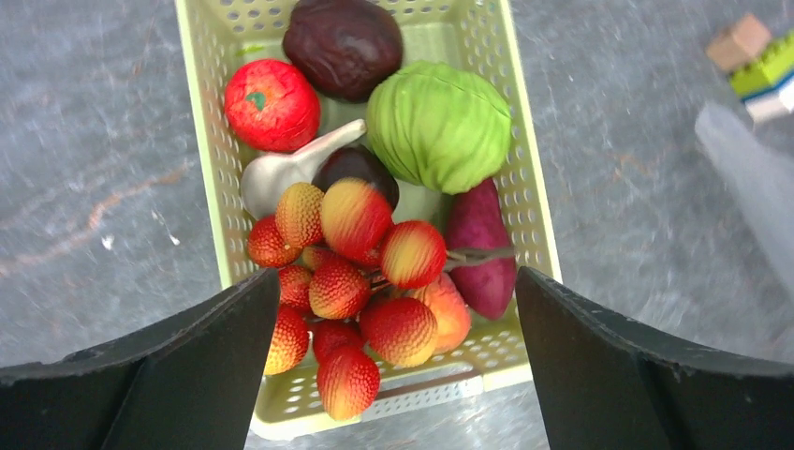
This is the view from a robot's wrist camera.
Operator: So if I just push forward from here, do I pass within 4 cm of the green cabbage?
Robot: yes
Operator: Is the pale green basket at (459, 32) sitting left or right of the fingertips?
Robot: right
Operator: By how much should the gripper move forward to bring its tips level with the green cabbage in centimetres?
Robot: approximately 12.5 cm
